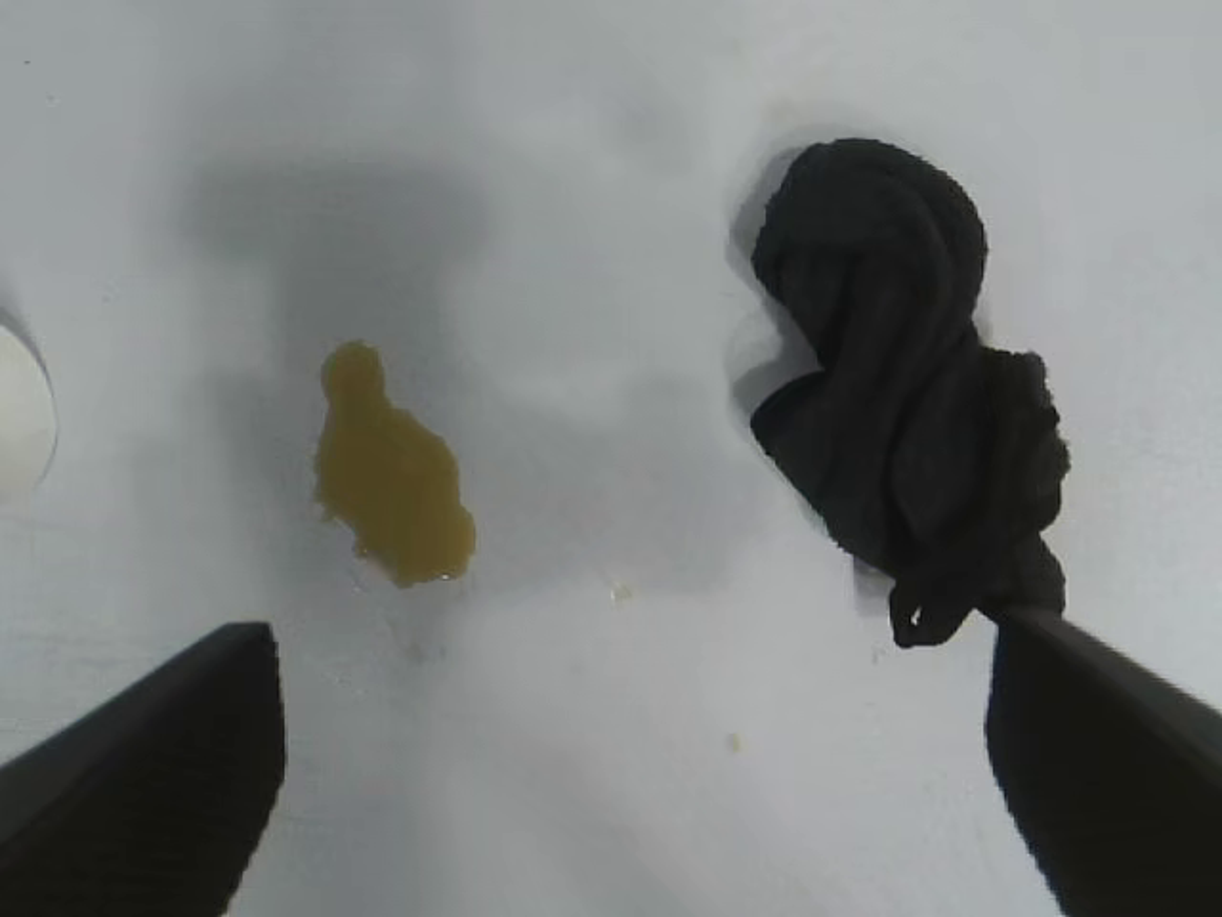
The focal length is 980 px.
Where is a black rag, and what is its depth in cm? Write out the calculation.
Pixel: (923, 444)
Opposite edges: (823, 145), (963, 619)
Size in pixels = sqrt((963 - 823)^2 + (619 - 145)^2) = 494 px
Physical size ≈ 12.0 cm
Depth = focal length * physical size / size in pixels = 980 * 12.0 / 494 = 23.8 cm
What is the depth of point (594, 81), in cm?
27.9
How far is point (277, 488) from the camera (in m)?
0.302
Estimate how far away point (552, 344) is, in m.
0.282
